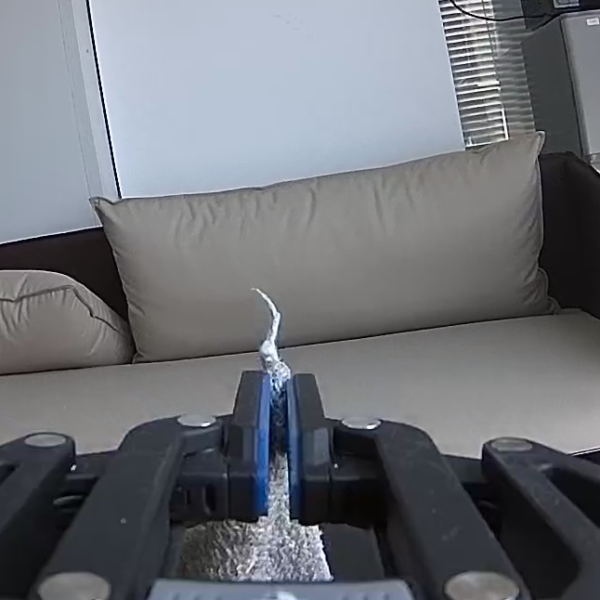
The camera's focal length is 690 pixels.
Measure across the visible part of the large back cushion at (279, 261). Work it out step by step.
Real span ≈ 91.7 cm
Opposite edges: (124, 285), (542, 223)
Span in pixels = √((542 − 124)² + (285 − 223)²) = 423 px
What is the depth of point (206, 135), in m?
1.732
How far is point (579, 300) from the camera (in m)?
1.367
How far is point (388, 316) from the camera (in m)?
1.381
